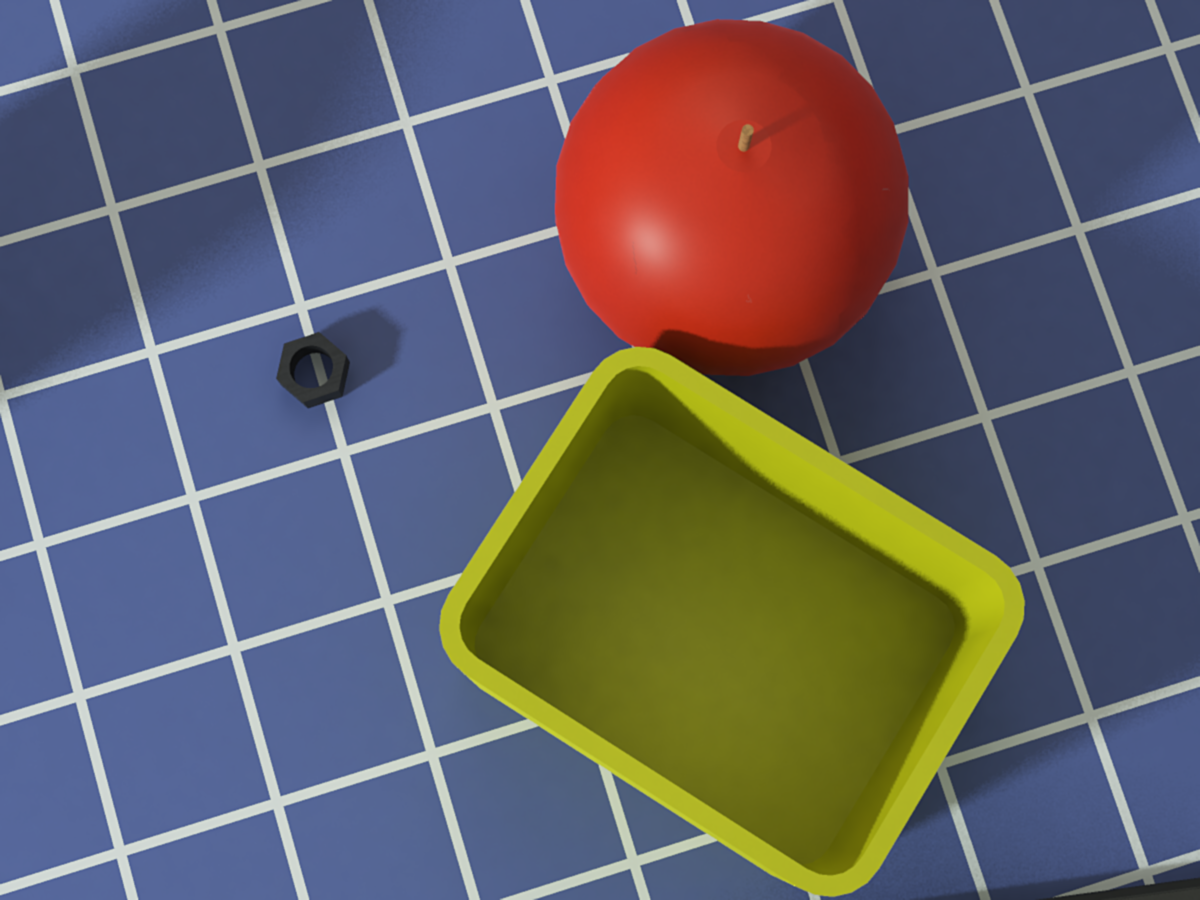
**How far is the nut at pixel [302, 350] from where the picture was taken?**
Its depth is about 0.480 metres.

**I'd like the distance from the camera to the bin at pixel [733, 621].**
Roughly 0.471 metres from the viewpoint.

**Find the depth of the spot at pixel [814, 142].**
Depth: 0.417 metres.

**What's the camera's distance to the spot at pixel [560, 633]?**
It's roughly 0.470 metres from the lens.

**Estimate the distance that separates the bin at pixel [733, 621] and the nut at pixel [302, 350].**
0.128 metres or so.

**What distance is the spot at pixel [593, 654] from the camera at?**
0.470 metres, roughly.

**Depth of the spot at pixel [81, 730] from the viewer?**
Somewhere near 0.468 metres.

